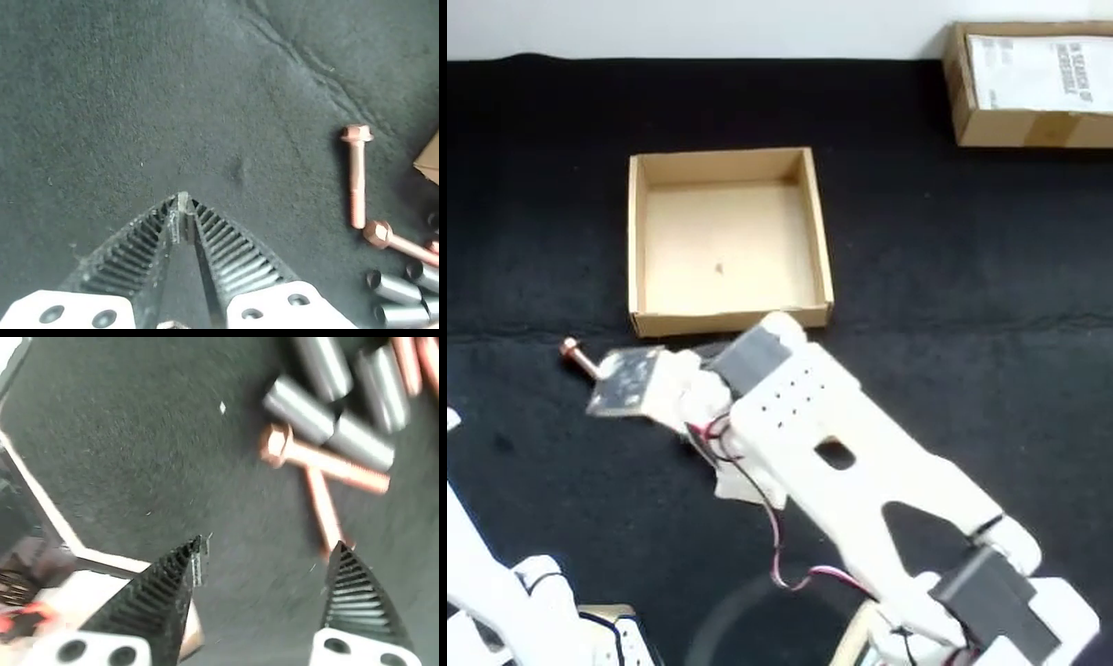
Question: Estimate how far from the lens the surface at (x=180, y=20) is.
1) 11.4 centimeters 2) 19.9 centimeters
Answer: 2

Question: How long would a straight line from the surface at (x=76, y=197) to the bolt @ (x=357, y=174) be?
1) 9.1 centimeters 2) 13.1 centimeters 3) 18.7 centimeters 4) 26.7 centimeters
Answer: 3

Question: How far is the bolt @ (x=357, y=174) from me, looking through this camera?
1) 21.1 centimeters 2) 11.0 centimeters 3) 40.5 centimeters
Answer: 1

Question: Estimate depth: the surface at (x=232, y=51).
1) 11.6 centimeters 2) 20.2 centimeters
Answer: 2

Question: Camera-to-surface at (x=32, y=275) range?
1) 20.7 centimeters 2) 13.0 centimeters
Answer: 1

